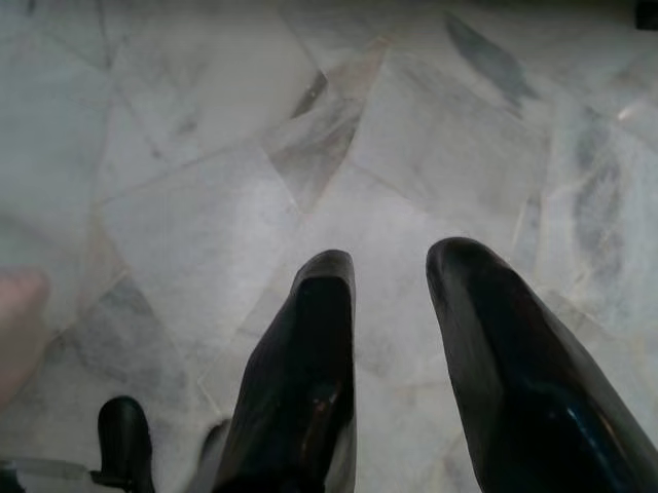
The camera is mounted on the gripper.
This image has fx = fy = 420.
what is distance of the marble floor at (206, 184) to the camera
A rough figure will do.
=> around 71 centimeters
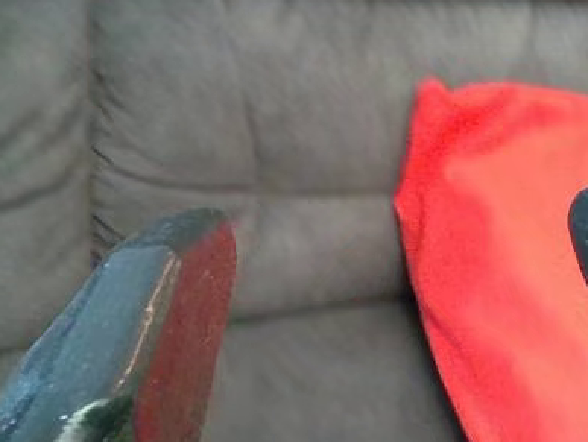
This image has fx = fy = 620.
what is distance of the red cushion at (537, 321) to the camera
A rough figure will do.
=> around 48 centimeters
